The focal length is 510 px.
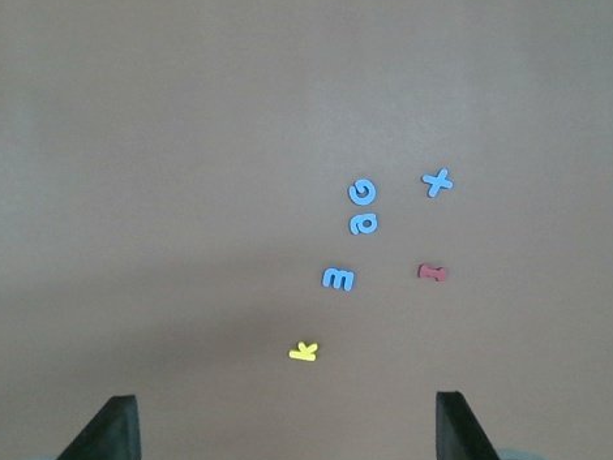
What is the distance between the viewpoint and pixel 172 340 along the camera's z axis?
64.4 cm

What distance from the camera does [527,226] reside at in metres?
0.622

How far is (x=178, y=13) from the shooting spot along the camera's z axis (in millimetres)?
605

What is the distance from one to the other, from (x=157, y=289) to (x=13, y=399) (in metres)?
0.234

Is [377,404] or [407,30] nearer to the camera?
[407,30]

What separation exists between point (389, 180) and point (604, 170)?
0.270 metres

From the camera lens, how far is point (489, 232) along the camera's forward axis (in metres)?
0.624

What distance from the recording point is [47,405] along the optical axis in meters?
0.654

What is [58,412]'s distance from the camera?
65.5 cm

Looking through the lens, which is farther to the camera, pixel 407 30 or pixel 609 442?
pixel 609 442

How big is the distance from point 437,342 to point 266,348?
0.710 feet

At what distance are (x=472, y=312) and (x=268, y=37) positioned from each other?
16.74 inches

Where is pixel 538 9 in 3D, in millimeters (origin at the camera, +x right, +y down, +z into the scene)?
(283, -269, 596)

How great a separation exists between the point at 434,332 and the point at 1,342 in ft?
1.794

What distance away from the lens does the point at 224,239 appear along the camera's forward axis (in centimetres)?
63.0

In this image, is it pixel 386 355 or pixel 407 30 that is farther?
pixel 386 355

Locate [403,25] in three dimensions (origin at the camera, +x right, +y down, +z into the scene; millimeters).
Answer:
(118, -249, 602)

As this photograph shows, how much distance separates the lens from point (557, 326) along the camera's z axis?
2.078 feet

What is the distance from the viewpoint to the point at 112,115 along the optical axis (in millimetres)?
618

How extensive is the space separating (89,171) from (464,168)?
463 mm

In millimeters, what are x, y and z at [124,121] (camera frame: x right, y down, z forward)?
(-222, -133, 619)
